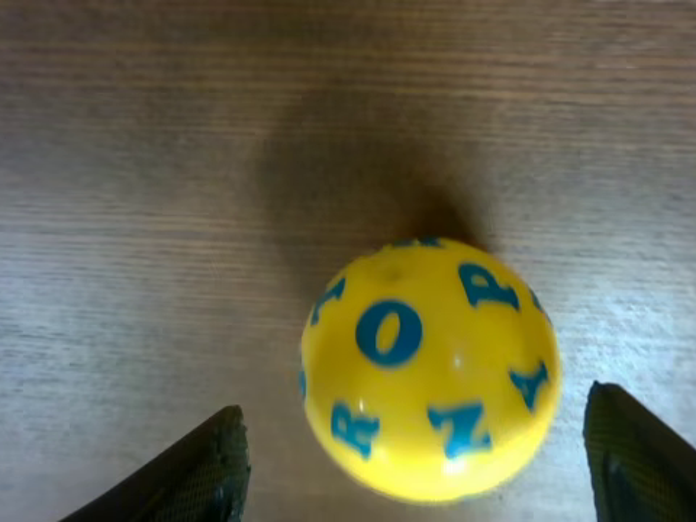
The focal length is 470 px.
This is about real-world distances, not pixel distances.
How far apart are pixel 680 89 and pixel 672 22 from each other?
0.017m

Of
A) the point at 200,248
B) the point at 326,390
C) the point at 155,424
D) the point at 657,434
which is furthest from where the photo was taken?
the point at 155,424

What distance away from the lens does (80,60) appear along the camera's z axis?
0.138m

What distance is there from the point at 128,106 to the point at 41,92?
0.025m

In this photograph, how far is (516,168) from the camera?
0.133 metres

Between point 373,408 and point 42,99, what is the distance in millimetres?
131

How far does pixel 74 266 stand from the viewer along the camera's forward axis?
16.4 centimetres

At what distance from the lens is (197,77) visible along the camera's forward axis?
135mm

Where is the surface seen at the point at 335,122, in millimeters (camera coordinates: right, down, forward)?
(-3, -39, 135)

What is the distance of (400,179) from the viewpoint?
138 mm

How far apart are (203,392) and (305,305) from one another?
0.055 meters

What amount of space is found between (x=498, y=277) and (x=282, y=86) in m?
0.080

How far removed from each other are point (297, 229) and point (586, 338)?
0.332 feet

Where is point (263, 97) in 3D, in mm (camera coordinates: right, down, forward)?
(-24, -46, 135)

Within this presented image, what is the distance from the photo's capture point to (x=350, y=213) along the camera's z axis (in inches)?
5.68

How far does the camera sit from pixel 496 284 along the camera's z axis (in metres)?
0.098

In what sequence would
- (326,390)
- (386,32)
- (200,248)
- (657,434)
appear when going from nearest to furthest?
(657,434) → (326,390) → (386,32) → (200,248)

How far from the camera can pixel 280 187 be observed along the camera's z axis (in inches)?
5.67

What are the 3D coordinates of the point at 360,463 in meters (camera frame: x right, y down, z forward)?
(0.003, 0.042, 0.097)

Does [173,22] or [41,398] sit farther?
[41,398]

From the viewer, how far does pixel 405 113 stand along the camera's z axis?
0.131 meters

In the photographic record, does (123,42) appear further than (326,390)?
Yes

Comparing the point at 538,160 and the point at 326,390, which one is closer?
the point at 326,390
